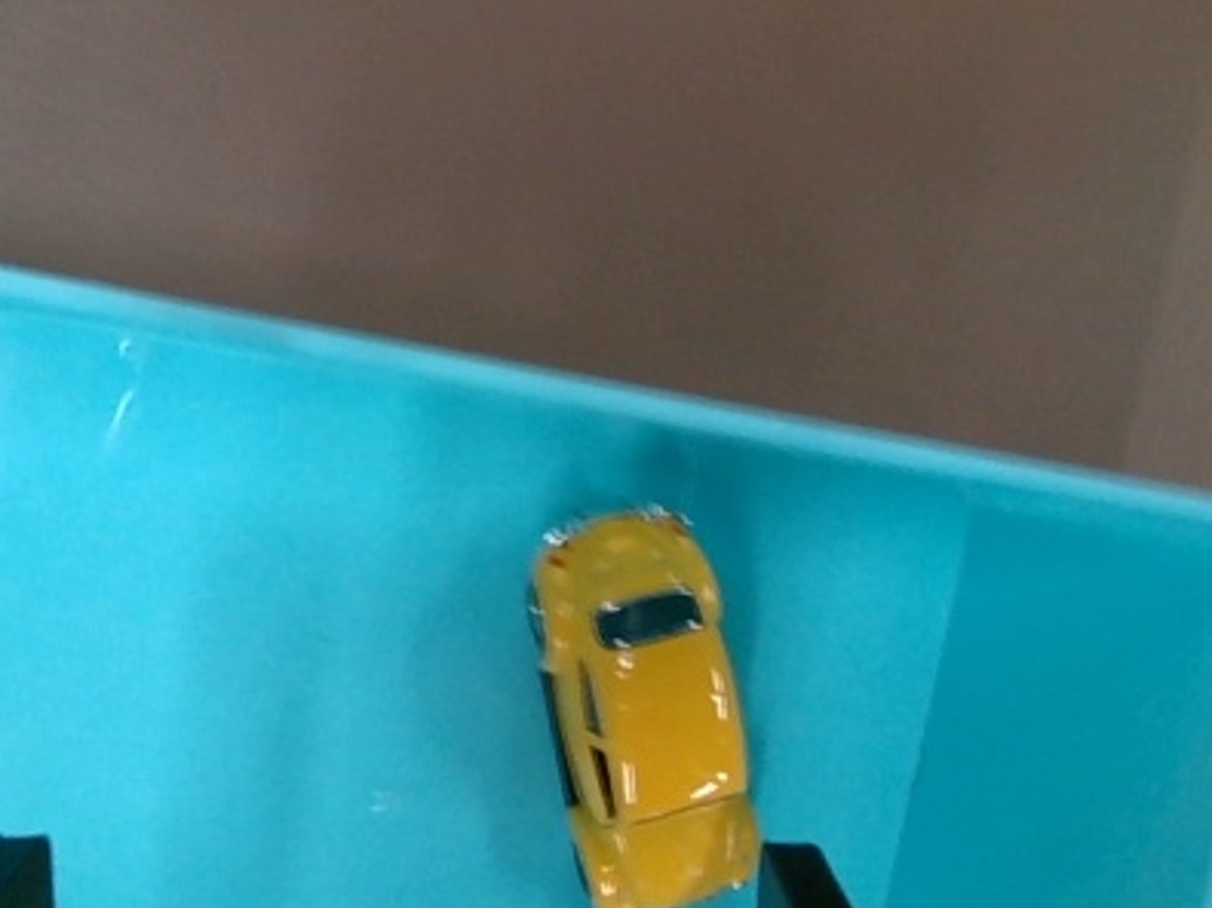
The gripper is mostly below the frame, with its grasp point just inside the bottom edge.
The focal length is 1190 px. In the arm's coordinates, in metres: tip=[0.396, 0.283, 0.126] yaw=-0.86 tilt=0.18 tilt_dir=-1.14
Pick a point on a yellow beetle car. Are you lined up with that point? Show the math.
Yellow beetle car: pixel (642, 700)
Where the gripper would land: (349, 595)
Error right in the picture ≈ 0.062 m
Error up in the picture ≈ -0.017 m
Picture right, in the arm's axes = (cos(yaw), sin(yaw)) = (cos(-0.86), sin(-0.86)) = (0.652, -0.758)
Picture up, in the arm's axes = (-sin(yaw), cos(yaw)) = (0.758, 0.652)
Move = error right × picture right + error up × picture up = 0.062 × (0.652, -0.758) + (-0.017) × (0.758, 0.652) = (0.028, -0.058) m
Goal = tip + move = (0.396, 0.283) + (0.028, -0.058) = (0.424, 0.225) m
Distance to move = √(0.028² + (-0.058)²) = 0.064 m
Lined up (within 0.02 m)? 0.064 ≥ 0.02, so no
